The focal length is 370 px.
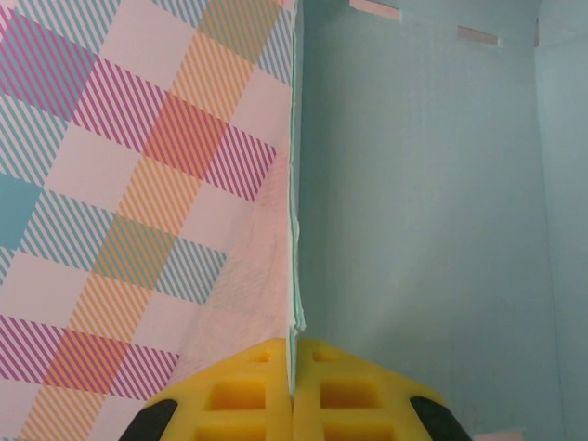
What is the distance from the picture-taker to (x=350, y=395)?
0.072 meters

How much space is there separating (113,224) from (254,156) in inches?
8.45

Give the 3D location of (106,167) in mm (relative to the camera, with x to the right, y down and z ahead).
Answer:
(-242, -68, 465)

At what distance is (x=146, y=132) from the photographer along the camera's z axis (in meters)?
0.472

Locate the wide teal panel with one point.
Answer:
[424,184]

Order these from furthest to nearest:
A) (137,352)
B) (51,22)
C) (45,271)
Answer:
1. (137,352)
2. (45,271)
3. (51,22)

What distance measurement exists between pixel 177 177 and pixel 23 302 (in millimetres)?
256

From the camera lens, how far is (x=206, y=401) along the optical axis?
0.064 m

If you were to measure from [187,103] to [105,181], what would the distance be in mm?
148

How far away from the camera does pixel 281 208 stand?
442 millimetres

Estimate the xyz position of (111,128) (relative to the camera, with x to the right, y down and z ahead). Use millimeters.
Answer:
(-231, -116, 457)

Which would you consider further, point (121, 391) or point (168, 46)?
point (121, 391)

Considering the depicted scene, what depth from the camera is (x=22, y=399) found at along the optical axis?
1.620 feet

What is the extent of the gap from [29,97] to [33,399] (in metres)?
0.406

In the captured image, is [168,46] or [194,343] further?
[194,343]

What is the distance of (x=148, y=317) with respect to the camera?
0.531 metres

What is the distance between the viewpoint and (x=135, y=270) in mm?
508

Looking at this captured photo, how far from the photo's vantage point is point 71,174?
452 mm
